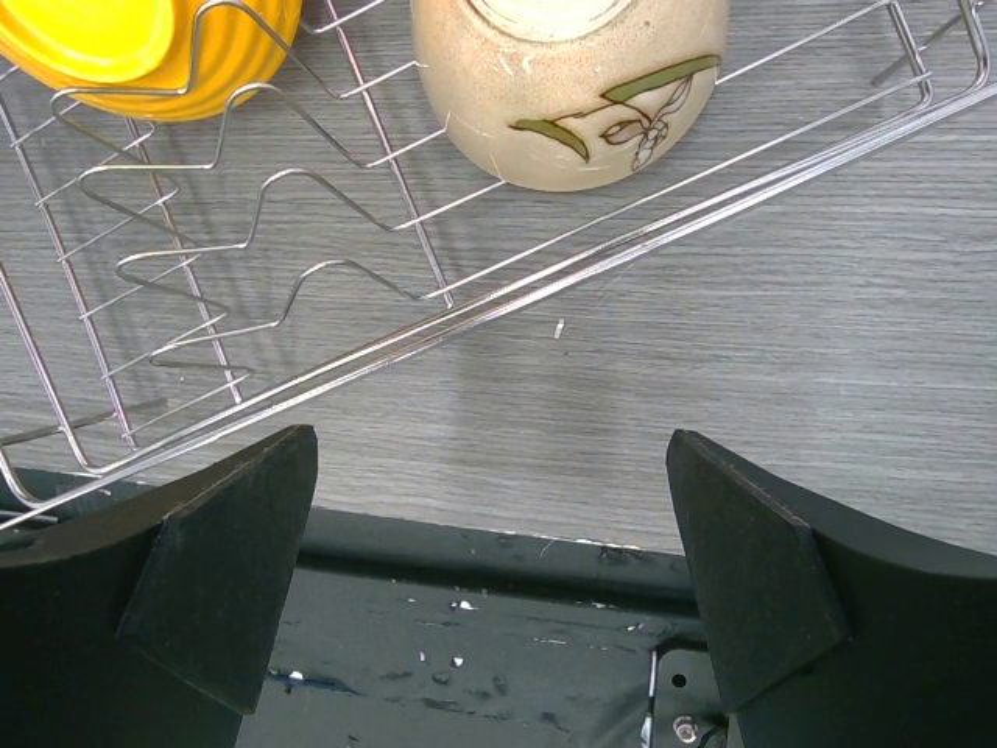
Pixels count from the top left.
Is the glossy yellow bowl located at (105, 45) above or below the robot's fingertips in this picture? In the picture, the glossy yellow bowl located at (105, 45) is above the robot's fingertips.
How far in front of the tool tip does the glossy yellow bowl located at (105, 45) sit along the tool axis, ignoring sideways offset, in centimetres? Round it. Approximately 13 cm.
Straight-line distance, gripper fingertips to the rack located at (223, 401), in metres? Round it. 0.21 m in a straight line.
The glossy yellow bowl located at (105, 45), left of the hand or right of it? The answer is left.
